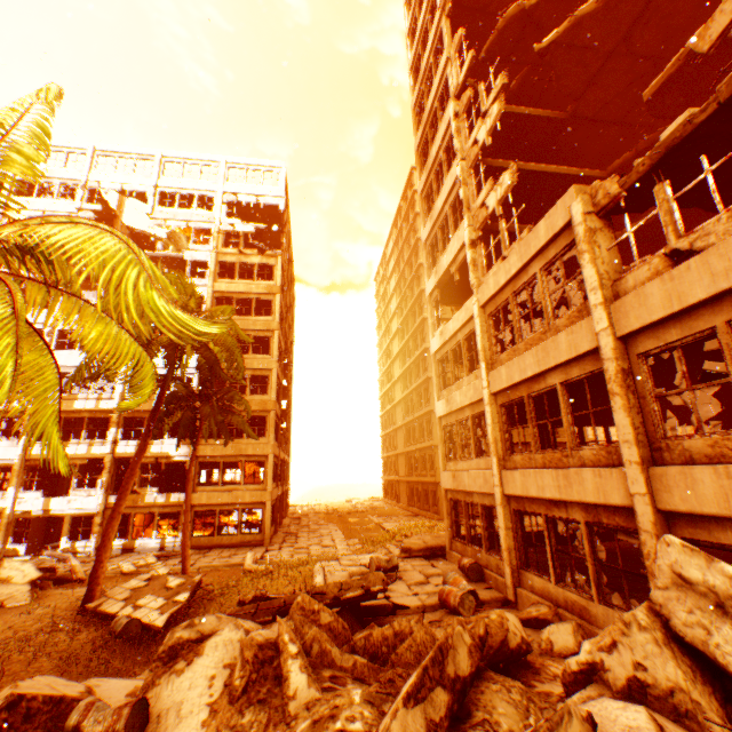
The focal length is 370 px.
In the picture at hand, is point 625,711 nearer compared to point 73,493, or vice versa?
point 625,711

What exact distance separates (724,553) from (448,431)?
10395mm

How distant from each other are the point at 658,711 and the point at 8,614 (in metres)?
16.8

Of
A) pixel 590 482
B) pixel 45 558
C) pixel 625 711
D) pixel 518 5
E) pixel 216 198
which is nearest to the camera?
pixel 625 711

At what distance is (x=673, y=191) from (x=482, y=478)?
894cm

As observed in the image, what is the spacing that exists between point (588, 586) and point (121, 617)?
13269 millimetres

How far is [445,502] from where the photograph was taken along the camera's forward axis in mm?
15336

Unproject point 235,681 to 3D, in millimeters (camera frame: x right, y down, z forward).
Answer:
(-1837, 4419, 5133)

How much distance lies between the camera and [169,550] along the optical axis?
22.4 metres

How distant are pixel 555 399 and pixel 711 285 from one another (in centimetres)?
983

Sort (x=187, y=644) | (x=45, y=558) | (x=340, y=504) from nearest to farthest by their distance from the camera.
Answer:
1. (x=187, y=644)
2. (x=45, y=558)
3. (x=340, y=504)

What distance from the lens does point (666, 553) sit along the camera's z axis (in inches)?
161

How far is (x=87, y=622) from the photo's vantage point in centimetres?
1143

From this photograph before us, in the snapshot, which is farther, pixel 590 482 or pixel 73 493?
pixel 73 493

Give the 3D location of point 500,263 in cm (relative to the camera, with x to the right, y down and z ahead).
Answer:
(418, -319, 1139)

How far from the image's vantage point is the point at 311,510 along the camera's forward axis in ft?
146

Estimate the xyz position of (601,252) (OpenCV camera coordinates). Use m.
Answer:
(4.74, -2.30, 7.38)

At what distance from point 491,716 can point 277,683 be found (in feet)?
9.42

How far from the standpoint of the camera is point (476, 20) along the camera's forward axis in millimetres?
17453

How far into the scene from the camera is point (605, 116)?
625 inches

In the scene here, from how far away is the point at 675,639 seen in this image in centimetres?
377

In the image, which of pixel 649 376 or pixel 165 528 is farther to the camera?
pixel 165 528

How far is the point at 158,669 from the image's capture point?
5.80 metres
